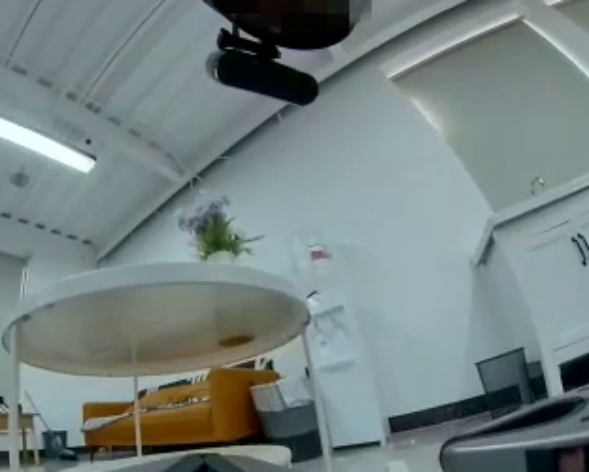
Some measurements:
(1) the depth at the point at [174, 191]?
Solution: In this image, the depth of the point at [174, 191] is roughly 3.06 metres.
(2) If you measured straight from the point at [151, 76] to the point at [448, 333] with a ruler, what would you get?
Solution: The point at [151, 76] and the point at [448, 333] are 2.87 metres apart.
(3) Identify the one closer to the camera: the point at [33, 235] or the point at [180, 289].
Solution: Of the point at [33, 235] and the point at [180, 289], nearest the camera position is the point at [180, 289].
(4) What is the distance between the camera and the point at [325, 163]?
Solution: In this image, the depth of the point at [325, 163] is roughly 2.42 metres.
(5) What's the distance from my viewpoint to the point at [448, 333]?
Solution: The range from the camera to the point at [448, 333] is 1.60 metres.
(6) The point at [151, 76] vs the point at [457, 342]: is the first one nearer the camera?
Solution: No.
